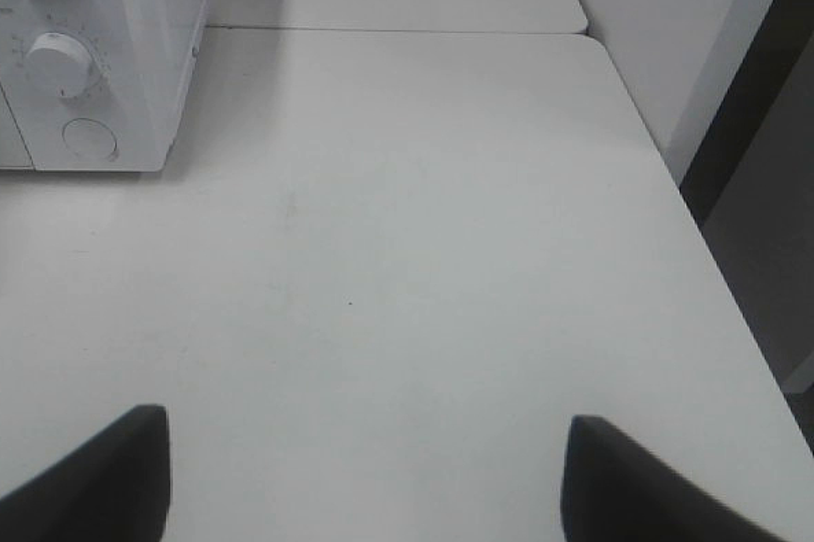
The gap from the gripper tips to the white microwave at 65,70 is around 39.0 cm.
